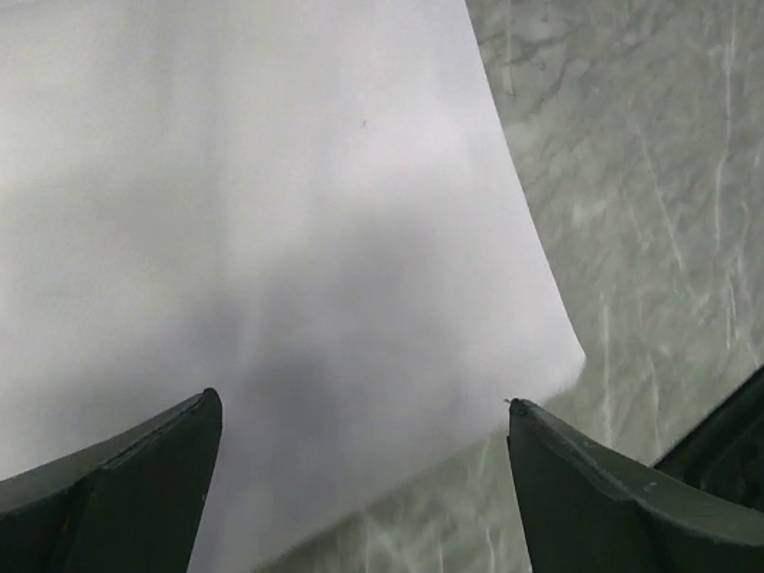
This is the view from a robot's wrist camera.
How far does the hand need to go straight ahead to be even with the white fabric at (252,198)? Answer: Approximately 63 mm.
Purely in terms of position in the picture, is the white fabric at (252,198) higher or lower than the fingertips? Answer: Higher.
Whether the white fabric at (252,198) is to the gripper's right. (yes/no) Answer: No.
